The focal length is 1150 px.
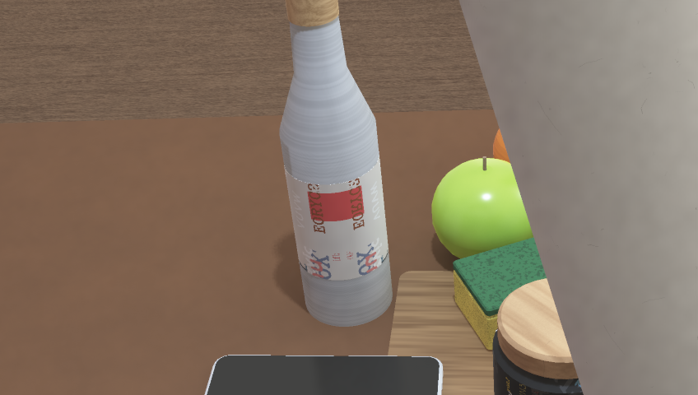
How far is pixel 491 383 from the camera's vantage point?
0.705m

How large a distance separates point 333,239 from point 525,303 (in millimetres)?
167

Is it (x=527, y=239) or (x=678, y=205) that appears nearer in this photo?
(x=678, y=205)

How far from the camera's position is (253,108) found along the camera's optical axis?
2.812 m

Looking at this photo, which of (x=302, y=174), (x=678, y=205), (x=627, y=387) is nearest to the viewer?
(x=678, y=205)

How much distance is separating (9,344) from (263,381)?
0.624 ft

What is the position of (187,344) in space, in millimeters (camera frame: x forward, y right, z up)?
(763, -107, -98)

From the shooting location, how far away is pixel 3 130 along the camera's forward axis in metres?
1.019

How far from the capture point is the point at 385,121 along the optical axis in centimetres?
96.9

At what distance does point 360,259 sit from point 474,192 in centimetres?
9.1

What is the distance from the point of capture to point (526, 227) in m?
0.764

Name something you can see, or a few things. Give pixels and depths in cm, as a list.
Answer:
- bottle (333, 174): 69.2 cm

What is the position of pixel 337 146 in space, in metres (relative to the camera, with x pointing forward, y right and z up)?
(0.682, -0.007, 0.031)

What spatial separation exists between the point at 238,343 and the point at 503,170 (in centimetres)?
21.1

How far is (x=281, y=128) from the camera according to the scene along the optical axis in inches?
27.57

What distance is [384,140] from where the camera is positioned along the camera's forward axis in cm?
94.5

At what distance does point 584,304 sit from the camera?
348 millimetres

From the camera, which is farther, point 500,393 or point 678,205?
point 500,393
